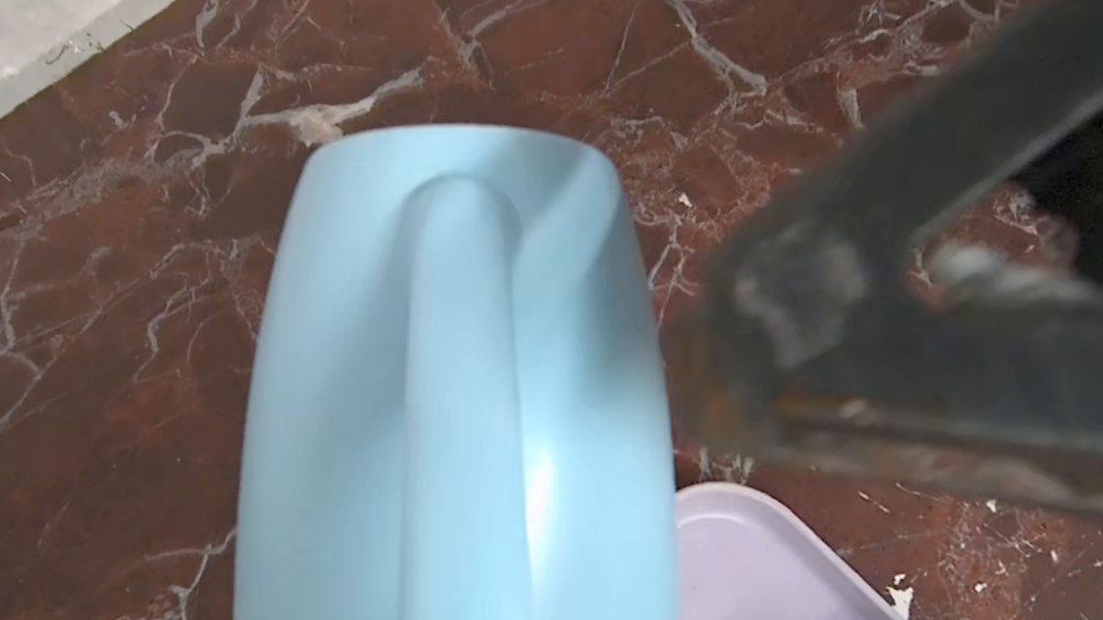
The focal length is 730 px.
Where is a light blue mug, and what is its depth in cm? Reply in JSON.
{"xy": [454, 582], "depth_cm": 7.0}
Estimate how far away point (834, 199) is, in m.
0.062
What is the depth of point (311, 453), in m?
0.108
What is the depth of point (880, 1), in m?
0.357
